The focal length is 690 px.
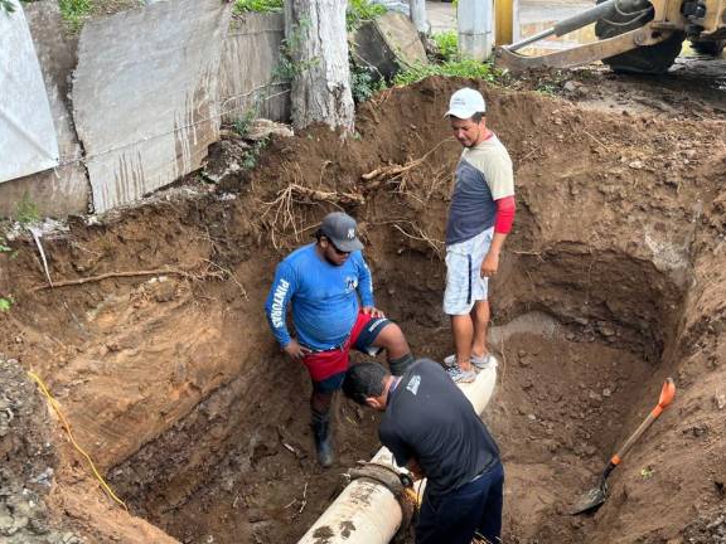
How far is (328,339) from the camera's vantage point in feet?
16.6

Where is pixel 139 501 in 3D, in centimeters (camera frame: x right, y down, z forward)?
(-152, 157, 480)

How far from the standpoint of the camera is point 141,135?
5.13 metres

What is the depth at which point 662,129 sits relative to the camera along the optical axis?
6.06 metres

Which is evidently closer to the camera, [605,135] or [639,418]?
[639,418]

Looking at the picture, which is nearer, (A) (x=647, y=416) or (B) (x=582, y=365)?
(A) (x=647, y=416)

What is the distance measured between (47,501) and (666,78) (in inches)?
315

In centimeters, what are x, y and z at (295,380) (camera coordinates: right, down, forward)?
(-58, 94, 597)

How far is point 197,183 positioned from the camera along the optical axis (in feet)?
18.0

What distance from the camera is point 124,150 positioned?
16.5 feet

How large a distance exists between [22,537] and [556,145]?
509cm

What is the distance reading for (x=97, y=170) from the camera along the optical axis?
4906 millimetres

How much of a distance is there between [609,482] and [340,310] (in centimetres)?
222

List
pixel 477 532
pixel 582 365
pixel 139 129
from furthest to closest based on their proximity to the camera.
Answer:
pixel 582 365 → pixel 139 129 → pixel 477 532

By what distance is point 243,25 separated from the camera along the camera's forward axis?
5782mm

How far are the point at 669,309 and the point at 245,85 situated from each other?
3.99 metres

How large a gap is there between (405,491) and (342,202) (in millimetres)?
2585

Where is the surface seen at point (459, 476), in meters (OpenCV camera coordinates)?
(0.53, 1.12, 3.76)

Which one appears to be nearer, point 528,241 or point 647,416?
point 647,416

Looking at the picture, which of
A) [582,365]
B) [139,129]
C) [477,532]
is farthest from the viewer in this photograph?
[582,365]

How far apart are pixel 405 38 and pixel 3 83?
13.7 ft

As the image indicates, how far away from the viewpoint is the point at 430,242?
6288 millimetres

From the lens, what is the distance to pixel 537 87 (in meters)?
7.51
